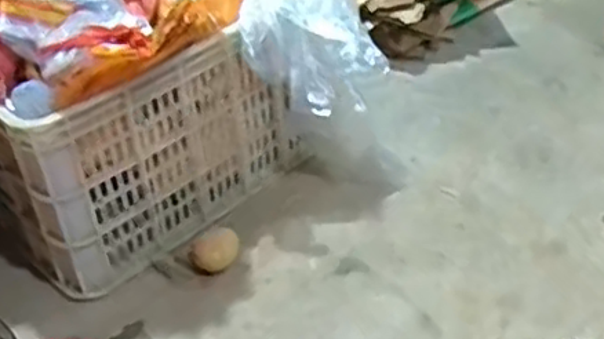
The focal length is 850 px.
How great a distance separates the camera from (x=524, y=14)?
169.5cm

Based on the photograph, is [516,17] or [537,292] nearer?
[537,292]

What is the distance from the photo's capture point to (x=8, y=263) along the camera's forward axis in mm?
1221

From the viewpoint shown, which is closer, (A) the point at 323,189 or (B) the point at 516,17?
(A) the point at 323,189

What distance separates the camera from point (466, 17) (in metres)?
1.64

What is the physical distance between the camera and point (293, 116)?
1.29m

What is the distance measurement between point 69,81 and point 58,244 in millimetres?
254

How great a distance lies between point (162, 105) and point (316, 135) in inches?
12.44

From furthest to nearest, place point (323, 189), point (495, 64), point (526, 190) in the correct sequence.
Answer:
point (495, 64) → point (323, 189) → point (526, 190)

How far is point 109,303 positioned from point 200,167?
226 mm

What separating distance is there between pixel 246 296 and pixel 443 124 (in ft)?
1.63

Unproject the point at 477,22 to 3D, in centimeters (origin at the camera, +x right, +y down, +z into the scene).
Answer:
(34.1, -28.4, 162.1)

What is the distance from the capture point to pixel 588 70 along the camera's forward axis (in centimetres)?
152.3

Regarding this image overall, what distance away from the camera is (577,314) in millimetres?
1066

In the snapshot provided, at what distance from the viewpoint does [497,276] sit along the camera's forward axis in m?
1.11

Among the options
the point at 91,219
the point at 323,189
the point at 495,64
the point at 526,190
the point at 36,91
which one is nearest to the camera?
the point at 36,91

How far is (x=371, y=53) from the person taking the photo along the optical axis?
1237 millimetres

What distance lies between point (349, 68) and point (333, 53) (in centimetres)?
4.4

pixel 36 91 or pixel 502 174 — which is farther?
pixel 502 174

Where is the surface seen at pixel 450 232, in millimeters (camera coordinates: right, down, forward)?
(208, 88, 1187)

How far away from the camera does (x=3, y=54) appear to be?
1.14 metres

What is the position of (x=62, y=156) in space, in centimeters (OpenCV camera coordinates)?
(-29.0, -1.6, 103.8)

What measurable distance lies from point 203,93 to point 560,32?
777 millimetres
